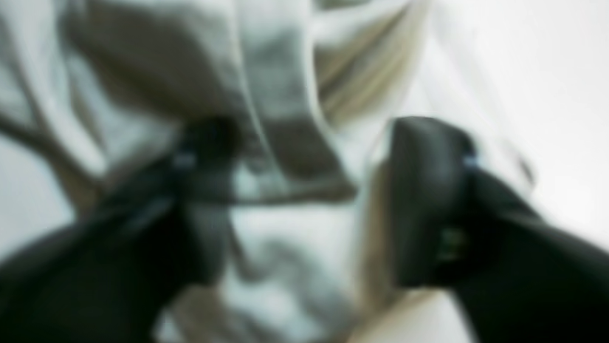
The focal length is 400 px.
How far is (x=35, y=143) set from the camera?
152mm

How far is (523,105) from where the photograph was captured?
8.10 inches

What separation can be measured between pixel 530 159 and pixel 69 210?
212mm

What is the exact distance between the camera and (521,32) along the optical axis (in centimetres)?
21.0

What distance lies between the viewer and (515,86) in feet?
0.675

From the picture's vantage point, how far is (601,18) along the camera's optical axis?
0.224 metres

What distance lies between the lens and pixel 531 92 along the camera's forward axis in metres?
0.208

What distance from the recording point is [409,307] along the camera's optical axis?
0.650ft

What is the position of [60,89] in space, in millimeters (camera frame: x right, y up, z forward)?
(-78, 26, 129)

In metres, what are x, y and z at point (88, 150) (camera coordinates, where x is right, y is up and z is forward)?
(-0.070, 0.007, 0.132)

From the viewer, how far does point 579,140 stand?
213 millimetres

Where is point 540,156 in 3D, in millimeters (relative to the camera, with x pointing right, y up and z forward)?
(123, 8, 206)

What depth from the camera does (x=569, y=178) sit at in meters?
0.209
